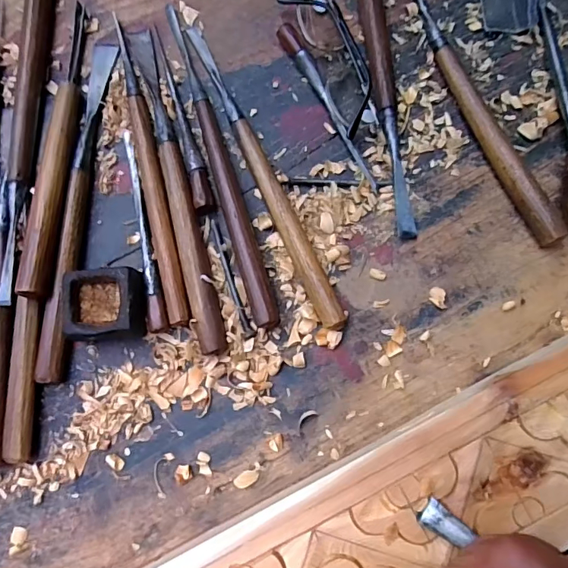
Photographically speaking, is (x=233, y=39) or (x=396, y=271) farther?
(x=233, y=39)

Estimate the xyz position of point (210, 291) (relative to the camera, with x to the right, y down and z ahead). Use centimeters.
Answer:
(-4.9, 0.5, 31.1)

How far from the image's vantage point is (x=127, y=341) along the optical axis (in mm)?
323

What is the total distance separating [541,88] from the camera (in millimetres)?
336

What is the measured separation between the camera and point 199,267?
31.2cm

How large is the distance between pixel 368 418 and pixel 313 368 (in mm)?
48

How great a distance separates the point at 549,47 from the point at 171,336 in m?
0.341

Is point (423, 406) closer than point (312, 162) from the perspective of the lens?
Yes

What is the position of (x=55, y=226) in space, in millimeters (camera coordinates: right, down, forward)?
(-156, -39, 317)

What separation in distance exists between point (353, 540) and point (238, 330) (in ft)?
0.470

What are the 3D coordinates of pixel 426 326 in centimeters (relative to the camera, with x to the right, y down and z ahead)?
(9.5, 2.9, 31.0)

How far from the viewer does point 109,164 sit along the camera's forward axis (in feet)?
1.126

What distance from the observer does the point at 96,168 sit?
0.343 m

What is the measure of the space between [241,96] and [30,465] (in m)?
0.297

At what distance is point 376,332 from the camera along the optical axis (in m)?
0.312

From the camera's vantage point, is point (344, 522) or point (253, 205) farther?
point (253, 205)

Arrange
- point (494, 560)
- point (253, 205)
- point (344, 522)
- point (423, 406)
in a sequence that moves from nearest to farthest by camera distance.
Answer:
point (494, 560), point (344, 522), point (423, 406), point (253, 205)

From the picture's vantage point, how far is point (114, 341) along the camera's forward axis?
1.061ft

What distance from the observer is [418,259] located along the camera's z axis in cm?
32.0

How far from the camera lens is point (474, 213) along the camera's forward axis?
324 mm

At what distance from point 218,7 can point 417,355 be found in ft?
0.986

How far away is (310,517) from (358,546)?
0.031 m

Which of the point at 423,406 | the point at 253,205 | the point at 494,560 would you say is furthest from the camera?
the point at 253,205
